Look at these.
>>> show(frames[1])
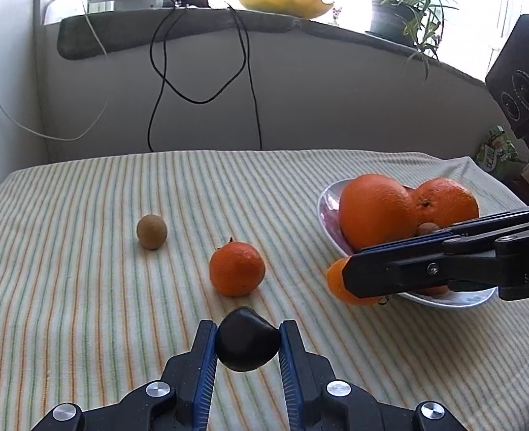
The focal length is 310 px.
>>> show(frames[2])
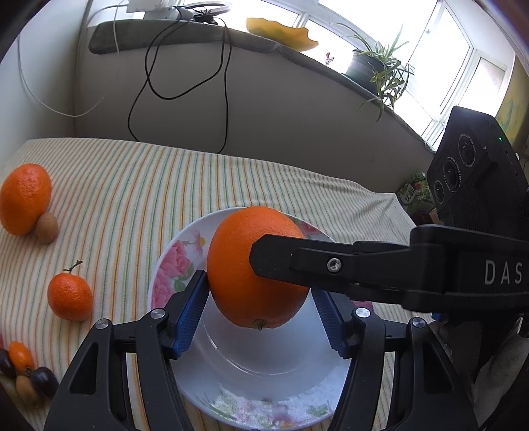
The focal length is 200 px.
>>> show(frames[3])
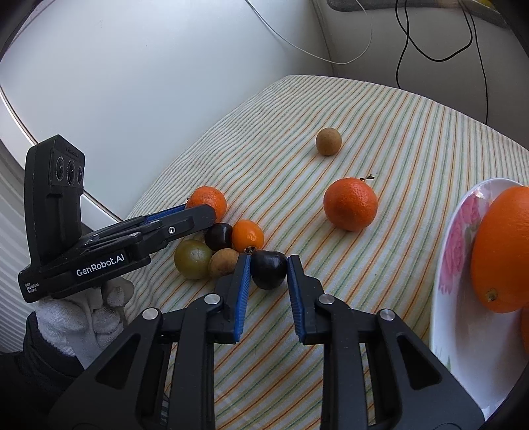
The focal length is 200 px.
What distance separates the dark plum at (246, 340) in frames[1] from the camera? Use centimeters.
Around 10.2 cm

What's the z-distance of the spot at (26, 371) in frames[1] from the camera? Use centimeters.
Around 12.4 cm

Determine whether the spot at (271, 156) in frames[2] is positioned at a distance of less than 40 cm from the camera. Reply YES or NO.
NO

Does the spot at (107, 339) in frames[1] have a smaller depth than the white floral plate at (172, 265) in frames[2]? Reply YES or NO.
NO

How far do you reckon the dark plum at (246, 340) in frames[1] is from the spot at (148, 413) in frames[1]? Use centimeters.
Around 4.7 cm

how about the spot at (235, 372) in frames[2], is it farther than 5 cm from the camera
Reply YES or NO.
YES

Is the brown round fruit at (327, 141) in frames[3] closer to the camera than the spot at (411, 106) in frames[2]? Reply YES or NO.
YES

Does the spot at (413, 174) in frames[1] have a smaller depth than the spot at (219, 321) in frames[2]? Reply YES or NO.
NO

